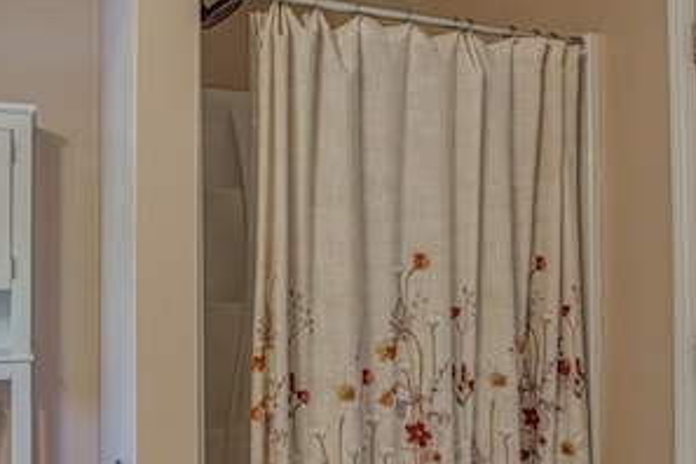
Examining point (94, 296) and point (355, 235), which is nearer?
point (355, 235)

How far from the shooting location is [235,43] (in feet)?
7.86

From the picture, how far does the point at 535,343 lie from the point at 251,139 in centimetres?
98

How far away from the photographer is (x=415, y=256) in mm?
1533

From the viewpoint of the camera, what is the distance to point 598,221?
1.87 metres

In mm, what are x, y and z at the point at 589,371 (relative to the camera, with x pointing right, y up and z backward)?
(645, -404, -1822)

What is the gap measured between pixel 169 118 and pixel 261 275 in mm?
432

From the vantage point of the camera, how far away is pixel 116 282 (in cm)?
138

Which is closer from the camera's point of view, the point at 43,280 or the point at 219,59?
the point at 43,280

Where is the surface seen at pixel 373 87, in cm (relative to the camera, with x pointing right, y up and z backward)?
(4, 35, -151)

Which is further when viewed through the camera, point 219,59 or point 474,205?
point 219,59

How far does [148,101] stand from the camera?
1.08 metres

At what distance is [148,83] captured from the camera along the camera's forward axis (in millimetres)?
1084

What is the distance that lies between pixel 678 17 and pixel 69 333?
1990 millimetres

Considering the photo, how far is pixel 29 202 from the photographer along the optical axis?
5.49 ft

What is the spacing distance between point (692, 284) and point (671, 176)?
0.90 ft

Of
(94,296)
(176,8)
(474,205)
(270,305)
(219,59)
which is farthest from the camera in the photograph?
(219,59)

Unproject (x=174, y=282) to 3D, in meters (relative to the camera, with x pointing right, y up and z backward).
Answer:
(-0.34, -0.10, -1.08)

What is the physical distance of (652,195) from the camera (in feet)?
5.75

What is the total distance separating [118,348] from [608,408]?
4.51ft

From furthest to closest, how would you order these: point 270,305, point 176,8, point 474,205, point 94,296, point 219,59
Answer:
point 219,59, point 94,296, point 474,205, point 270,305, point 176,8

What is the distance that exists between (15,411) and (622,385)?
1.77 meters

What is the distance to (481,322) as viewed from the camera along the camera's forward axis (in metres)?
1.63
